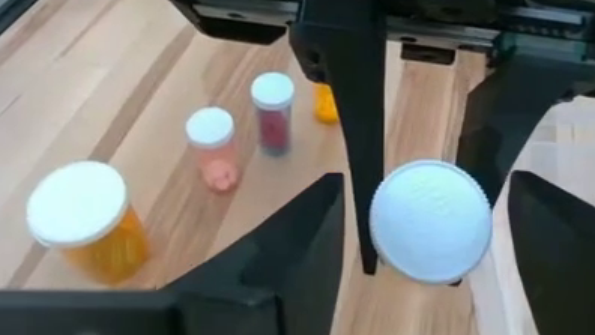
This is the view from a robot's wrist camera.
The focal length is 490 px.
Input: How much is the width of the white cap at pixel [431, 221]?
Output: Probably around 2.6 cm.
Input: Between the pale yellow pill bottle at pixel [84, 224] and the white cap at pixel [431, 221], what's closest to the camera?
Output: The white cap, I think.
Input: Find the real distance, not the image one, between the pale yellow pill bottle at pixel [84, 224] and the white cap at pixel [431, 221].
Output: Looks like 19.9 cm.
